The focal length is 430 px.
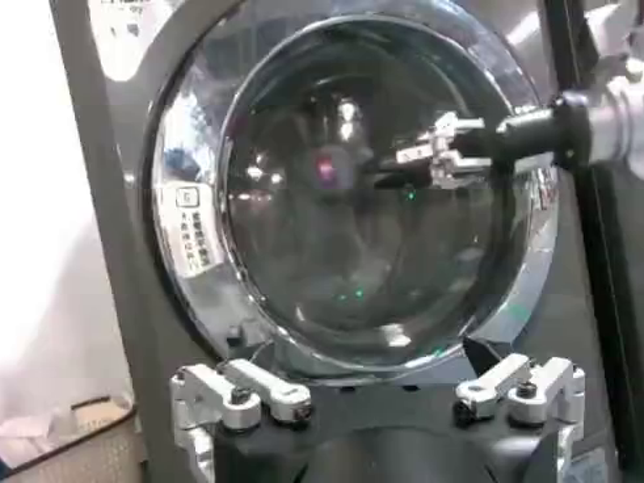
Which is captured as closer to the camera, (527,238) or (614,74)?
(614,74)

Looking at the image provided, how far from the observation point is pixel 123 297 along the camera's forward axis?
524mm

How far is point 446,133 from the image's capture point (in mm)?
322

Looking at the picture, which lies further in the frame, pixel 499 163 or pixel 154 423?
pixel 154 423

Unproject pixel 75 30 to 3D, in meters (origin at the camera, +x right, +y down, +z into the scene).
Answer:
(-0.278, -0.238, 0.505)

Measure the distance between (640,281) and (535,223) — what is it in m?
0.252

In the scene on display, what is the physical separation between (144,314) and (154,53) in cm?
30.1

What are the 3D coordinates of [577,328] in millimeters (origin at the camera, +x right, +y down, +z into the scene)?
(427, 146, 692)

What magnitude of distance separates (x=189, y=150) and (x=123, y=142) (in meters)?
0.073

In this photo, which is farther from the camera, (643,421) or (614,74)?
(643,421)

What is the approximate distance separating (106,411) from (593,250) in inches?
47.16

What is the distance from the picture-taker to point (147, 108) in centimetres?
50.9

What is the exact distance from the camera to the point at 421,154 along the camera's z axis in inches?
13.00

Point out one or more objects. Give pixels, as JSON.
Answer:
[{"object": "door glass", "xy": [353, 197]}]

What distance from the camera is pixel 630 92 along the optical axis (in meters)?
0.311

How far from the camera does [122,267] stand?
1.704 feet

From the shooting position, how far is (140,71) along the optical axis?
0.506m

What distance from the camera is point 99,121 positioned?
20.03 inches
